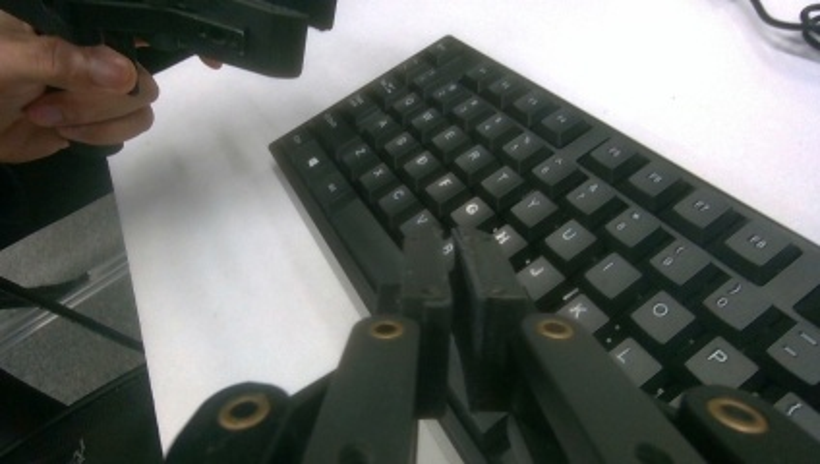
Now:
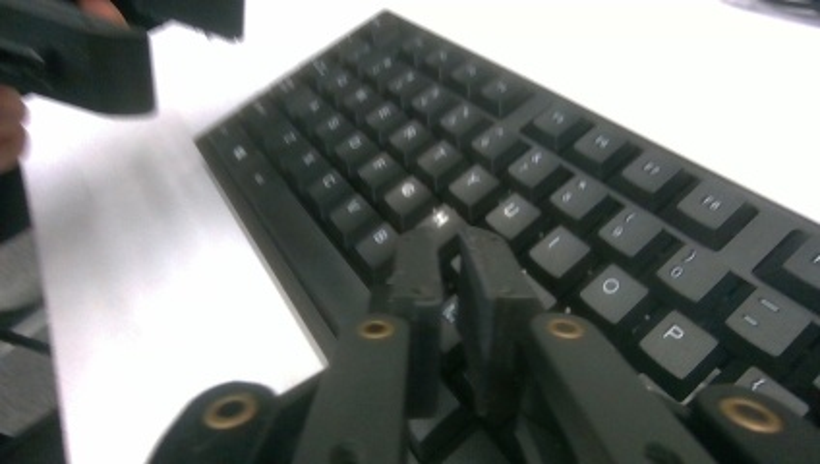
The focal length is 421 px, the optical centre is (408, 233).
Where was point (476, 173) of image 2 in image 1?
[537, 198]
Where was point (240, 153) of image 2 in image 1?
[313, 162]
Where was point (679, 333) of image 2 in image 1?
[723, 357]
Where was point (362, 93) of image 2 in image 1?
[428, 115]
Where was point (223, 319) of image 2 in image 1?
[294, 312]
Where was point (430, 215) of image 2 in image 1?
[493, 233]
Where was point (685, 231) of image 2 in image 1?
[730, 264]
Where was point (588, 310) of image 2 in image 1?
[638, 329]
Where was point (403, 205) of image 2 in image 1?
[466, 221]
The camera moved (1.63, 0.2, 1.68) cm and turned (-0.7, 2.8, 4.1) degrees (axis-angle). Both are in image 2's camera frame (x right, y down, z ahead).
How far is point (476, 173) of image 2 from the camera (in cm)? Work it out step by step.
Match in image 1: (537, 198)
Lens distortion: small
With the camera's turn undone = (537, 198) rotated by (0.7, -2.8, -4.1) degrees = (512, 185)
Disparity in x = 512 - 476 = 36 px
Pixels from centre = 512 - 408 = 104 px
Depth = (focal length · move right - pixels from centre · move ahead) / disparity = (421 · 1.63 - 104 · 1.68) / 36 = (686.23 - 174.72) / 36 = 511.51 / 36 = 14.2 cm
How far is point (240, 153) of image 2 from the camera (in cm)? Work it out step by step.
Match in image 1: (313, 162)
Lens distortion: small
With the camera's turn undone = (313, 162) rotated by (0.7, -2.8, -4.1) degrees = (286, 164)
Disparity in x = 286 - 240 = 46 px
Pixels from centre = 286 - 408 = -122 px
Depth = (focal length · move right - pixels from centre · move ahead) / disparity = (421 · 1.63 - (-122) · 1.68) / 46 = (686.23 - (-204.96)) / 46 = 891.19 / 46 = 19.4 cm
